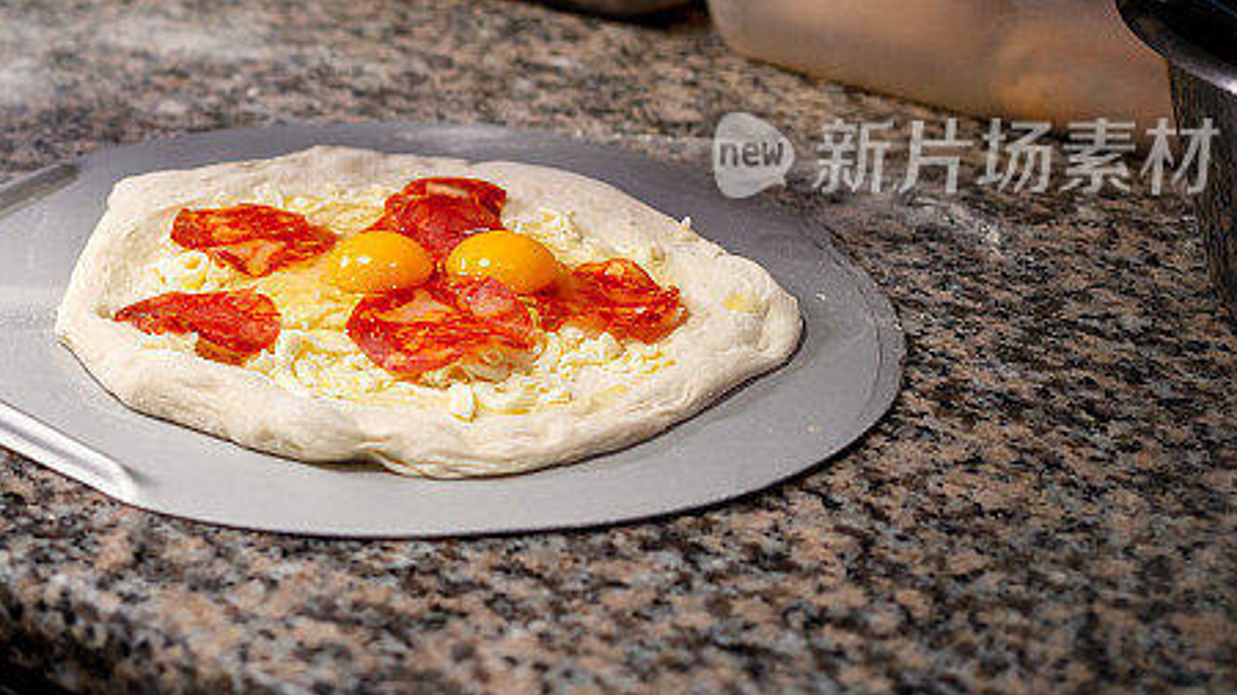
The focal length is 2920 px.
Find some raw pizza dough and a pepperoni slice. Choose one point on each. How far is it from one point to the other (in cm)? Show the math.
Raw pizza dough: pixel (446, 399), depth: about 116.1 cm
Pepperoni slice: pixel (438, 325), depth: about 119.8 cm
Difference in the image plane: about 2.7 cm
Depth difference = 119.8 - 116.1 = 3.7 cm
Distance = sqrt(difference in the image plane^2 + depth difference^2) = sqrt(2.7^2 + 3.7^2) = 4.6 cm
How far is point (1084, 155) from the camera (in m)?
1.370
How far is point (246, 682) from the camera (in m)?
1.045
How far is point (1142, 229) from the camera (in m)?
1.315
